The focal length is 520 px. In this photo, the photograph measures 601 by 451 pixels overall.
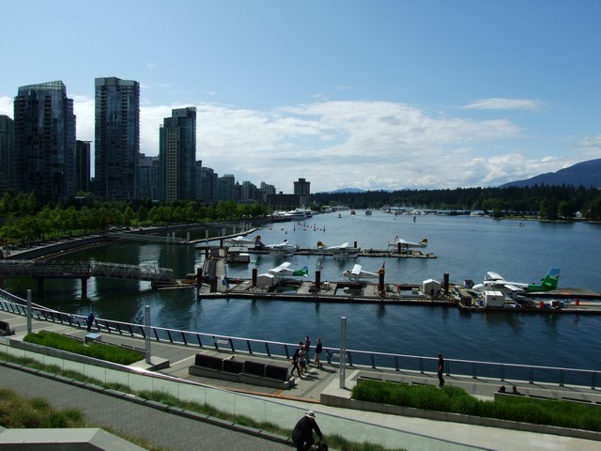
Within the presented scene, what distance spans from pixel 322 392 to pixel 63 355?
10.0 meters

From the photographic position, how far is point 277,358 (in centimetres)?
2325

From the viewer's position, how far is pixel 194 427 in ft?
40.6

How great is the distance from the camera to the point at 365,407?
16.7m

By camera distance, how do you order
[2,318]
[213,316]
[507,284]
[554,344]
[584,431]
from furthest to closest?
[507,284]
[213,316]
[554,344]
[2,318]
[584,431]

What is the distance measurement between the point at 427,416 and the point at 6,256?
62.0 meters

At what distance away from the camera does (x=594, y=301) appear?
49.1m

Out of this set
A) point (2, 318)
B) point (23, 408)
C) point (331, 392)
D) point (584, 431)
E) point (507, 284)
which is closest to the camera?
point (23, 408)

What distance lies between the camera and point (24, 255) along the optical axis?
67062 mm

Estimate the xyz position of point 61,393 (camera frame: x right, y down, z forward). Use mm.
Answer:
(-6847, 4802, 14766)

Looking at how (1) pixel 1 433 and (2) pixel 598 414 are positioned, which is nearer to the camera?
(1) pixel 1 433

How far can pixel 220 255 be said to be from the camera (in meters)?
79.4

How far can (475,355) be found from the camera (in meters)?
31.1

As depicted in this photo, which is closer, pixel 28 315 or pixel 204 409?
pixel 204 409

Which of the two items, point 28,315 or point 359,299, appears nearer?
point 28,315

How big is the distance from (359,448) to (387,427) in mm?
715

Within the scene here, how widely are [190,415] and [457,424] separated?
8.08 metres

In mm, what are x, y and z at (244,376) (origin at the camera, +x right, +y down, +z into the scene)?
(-2087, 5629, 19250)

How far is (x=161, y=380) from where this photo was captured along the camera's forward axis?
1420cm

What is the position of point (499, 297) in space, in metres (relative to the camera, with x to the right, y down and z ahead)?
(16.91, 6.12, 43.88)

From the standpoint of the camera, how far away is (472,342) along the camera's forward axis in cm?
3419

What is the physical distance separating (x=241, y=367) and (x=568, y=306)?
34886mm

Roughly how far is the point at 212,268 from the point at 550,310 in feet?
111
